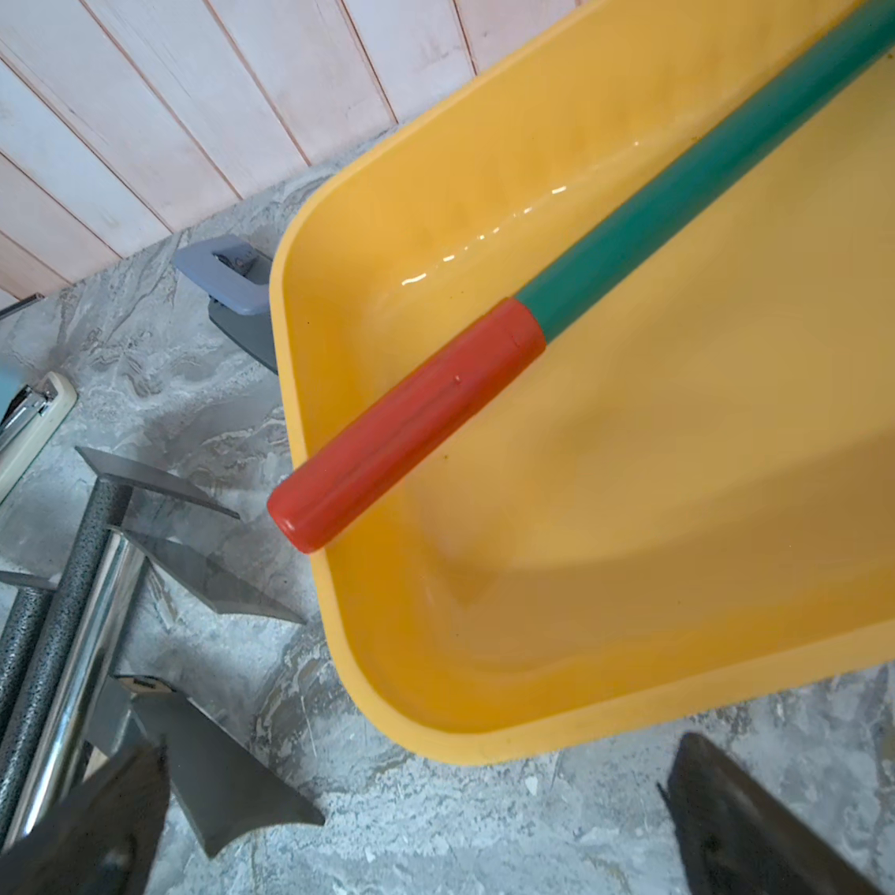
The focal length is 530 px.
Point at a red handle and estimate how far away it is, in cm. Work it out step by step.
Position in the image: (420, 412)
Endpoints: (282, 532), (531, 315)
Size in pixels = √((531 − 282)² + (532 − 315)²) = 330 px
Real size ≈ 11.1 cm
Depth = focal length × real size ÷ size in pixels = 530 × 11.1 ÷ 330 = 17.8 cm
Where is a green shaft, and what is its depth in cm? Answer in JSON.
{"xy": [746, 136], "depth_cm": 20.8}
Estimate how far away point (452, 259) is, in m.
0.299
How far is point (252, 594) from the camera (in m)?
0.294
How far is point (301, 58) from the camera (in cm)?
36.4
